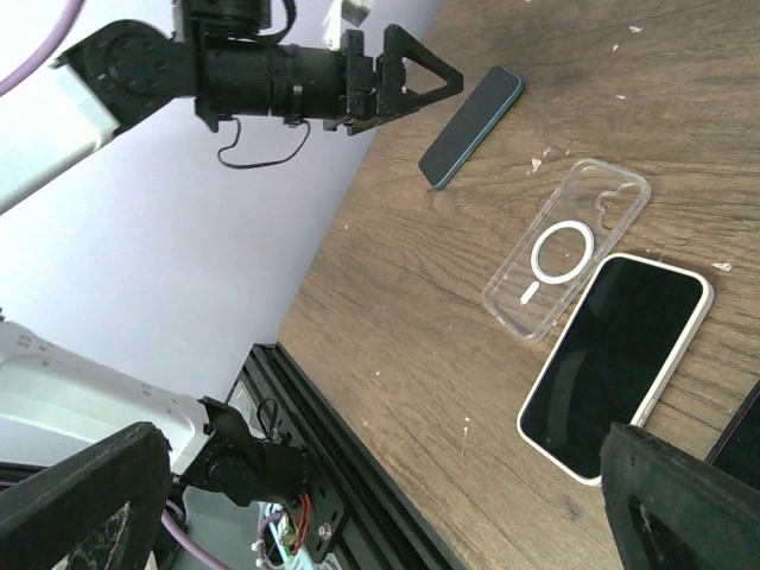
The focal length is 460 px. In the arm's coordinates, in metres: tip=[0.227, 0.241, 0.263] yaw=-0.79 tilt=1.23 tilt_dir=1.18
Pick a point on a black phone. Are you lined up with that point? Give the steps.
Black phone: at (746, 445)
Going straight down, the gripper lands at: (759, 548)
Error right in the image ≈ 0.016 m, ignoring height (the point only appears left of the landing spot because of the viewpoint)
Error up in the image ≈ 0.045 m
Image right, in the arm's axes = (cos(yaw), sin(yaw)) = (cos(-0.79), sin(-0.79)) = (0.704, -0.710)
Image up, in the arm's axes = (-sin(yaw), cos(yaw)) = (0.710, 0.704)
Move = error right · image right + error up · image up = 0.016 · (0.704, -0.710) + 0.045 · (0.710, 0.704) = (0.043, 0.020) m
Goal = tip + move = (0.227, 0.241) + (0.043, 0.020) = (0.270, 0.261) m
Distance to move = √(0.043² + 0.020²) = 0.047 m
Lined up (within 0.02 m)? 0.047 ≥ 0.02, so no
